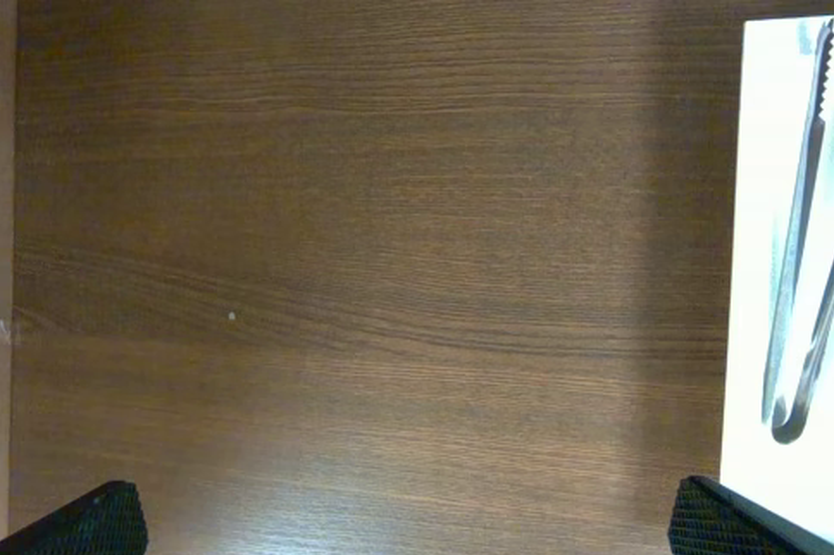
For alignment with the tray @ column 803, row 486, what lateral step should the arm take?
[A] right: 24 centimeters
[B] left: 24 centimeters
[A]
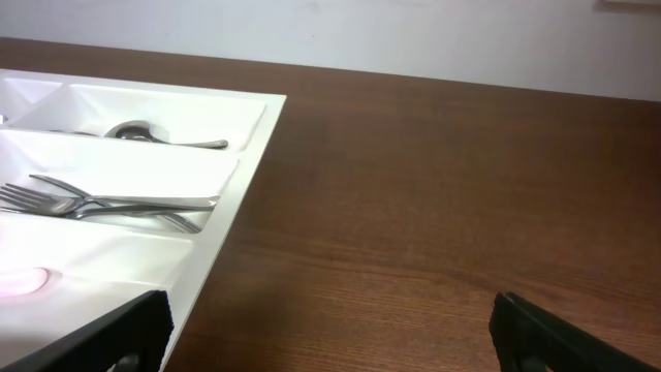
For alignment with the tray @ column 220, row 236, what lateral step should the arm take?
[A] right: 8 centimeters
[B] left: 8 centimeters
[B]
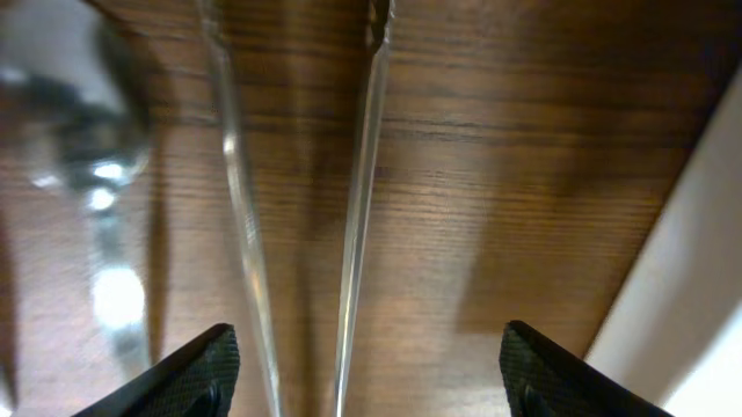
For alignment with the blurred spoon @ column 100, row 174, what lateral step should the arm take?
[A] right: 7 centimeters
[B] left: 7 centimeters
[B]
